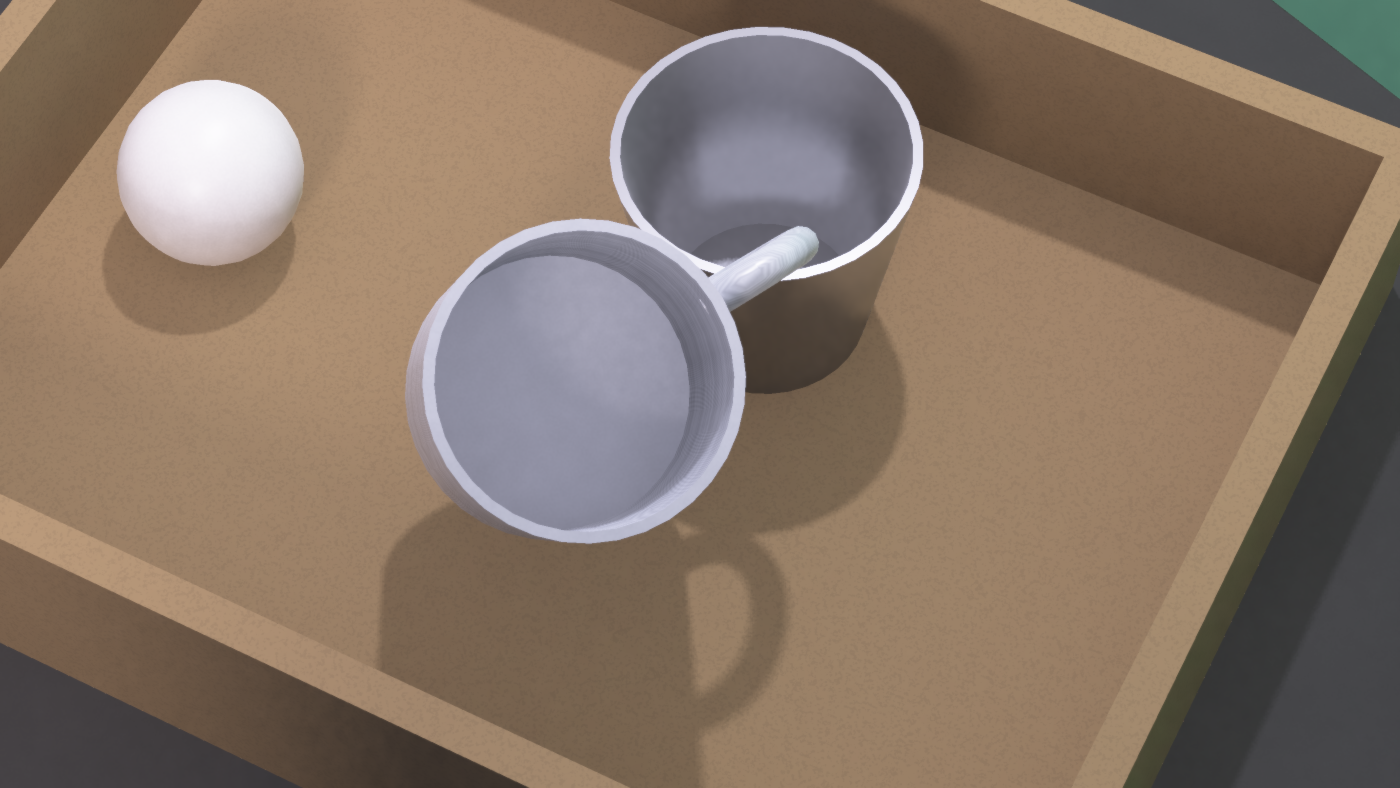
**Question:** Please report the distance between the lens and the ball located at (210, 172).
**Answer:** ~0.983 m

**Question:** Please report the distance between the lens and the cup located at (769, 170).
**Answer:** ~1.011 m

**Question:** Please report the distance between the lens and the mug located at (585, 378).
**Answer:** ~0.932 m

